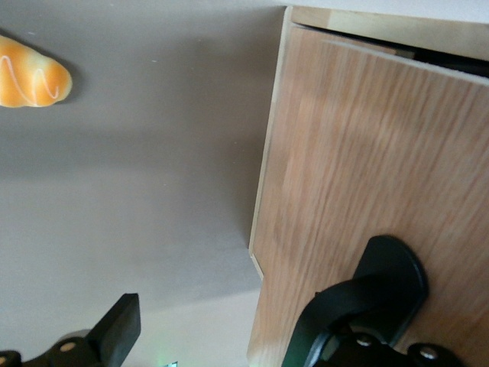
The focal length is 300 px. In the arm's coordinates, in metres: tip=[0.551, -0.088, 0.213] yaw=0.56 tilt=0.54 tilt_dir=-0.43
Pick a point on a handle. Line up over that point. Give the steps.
Handle: at (374, 294)
Going straight down, the gripper lands at: (174, 133)
Error right in the picture: about 0.056 m
Error up in the picture: about 0.027 m, after correcting for the viewing angle (in raw pixels, the point is below the landing spot)
Picture right, in the arm's axes = (cos(yaw), sin(yaw)) = (cos(0.56), sin(0.56)) = (0.847, 0.531)
Picture up, in the arm's axes = (-sin(yaw), cos(yaw)) = (-0.531, 0.847)
Move = error right * picture right + error up * picture up = 0.056 * (0.847, 0.531) + 0.027 * (-0.531, 0.847) = (0.033, 0.053) m
New position = tip + move = (0.551, -0.088) + (0.033, 0.053) = (0.584, -0.035) m
Length of the move = sqrt(0.033^2 + 0.053^2) = 0.062 m
Already lined up (within 0.02 m)? 0.062 >= 0.02, so no
